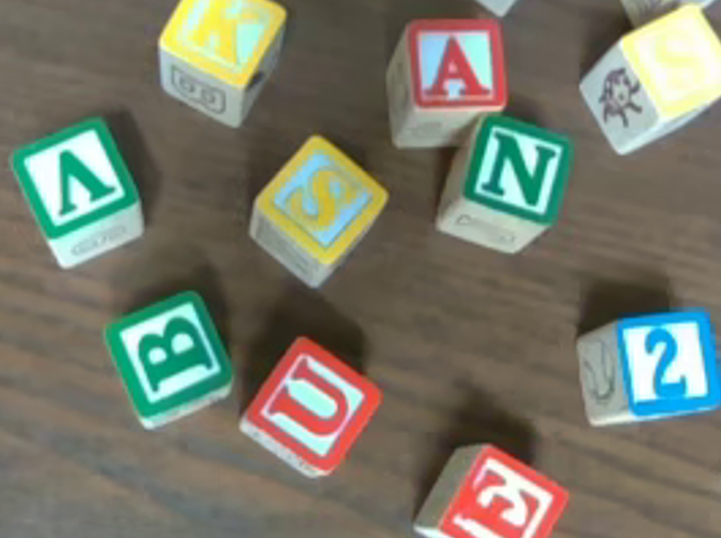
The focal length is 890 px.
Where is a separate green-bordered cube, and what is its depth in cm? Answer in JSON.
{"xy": [77, 183], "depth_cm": 26.1}
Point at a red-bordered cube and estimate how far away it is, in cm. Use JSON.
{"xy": [319, 400], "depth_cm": 25.7}
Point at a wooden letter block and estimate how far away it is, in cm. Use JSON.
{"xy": [221, 42], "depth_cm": 26.8}
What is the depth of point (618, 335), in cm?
26.5
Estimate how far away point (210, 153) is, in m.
0.296
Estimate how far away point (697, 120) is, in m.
0.306
